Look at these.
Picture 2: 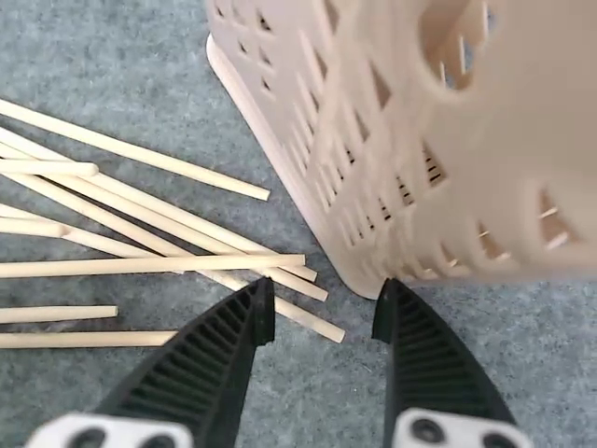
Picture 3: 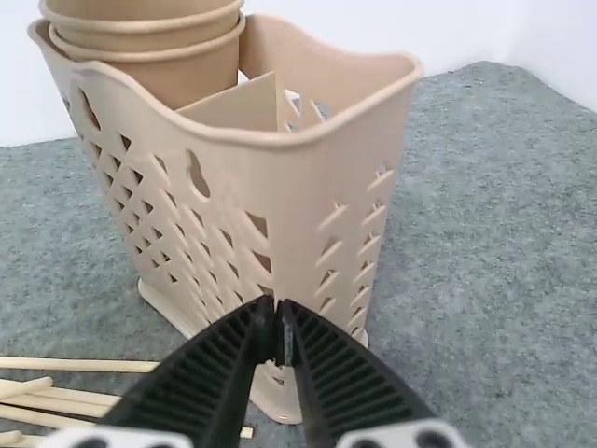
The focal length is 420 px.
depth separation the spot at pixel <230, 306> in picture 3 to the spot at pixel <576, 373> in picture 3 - 4.7 cm
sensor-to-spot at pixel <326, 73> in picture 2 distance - 9.5 cm
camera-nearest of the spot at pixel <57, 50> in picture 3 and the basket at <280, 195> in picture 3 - the basket at <280, 195> in picture 3
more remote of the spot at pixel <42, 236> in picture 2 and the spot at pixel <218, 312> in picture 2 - the spot at pixel <42, 236> in picture 2
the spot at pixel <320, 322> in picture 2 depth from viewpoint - 16.5 cm
